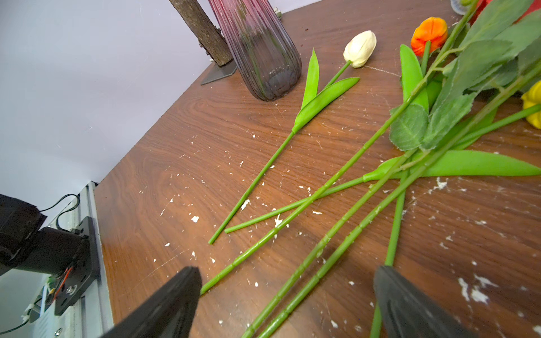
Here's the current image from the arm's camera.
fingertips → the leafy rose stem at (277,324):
0.08 m
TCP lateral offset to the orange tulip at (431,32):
0.16 m to the right
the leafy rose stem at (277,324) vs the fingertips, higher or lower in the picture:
lower
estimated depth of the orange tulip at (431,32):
0.20 m
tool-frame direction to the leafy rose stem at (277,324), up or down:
down
